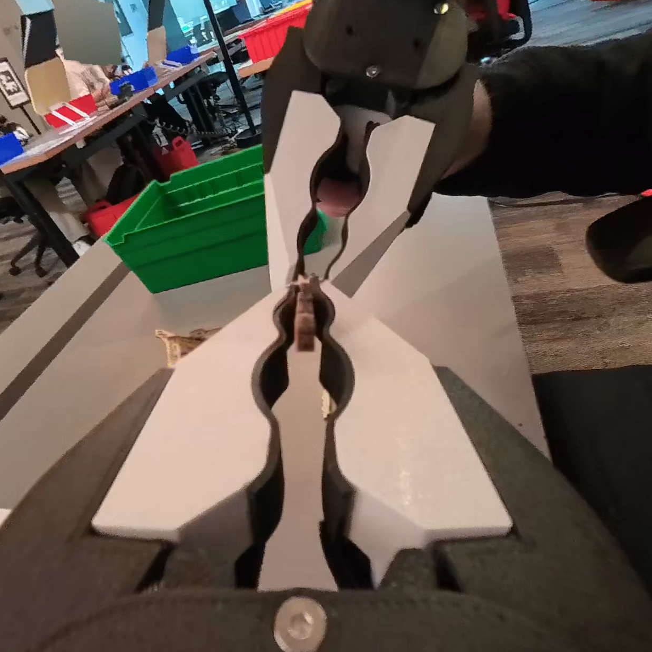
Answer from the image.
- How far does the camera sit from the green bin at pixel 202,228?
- 54.1 centimetres.
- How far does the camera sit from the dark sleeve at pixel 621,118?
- 28.9 centimetres.
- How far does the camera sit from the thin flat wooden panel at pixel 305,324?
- 11.5 centimetres.
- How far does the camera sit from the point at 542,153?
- 29.5 centimetres.
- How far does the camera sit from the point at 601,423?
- 30.3 centimetres.
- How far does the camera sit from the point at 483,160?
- 29.1 centimetres.
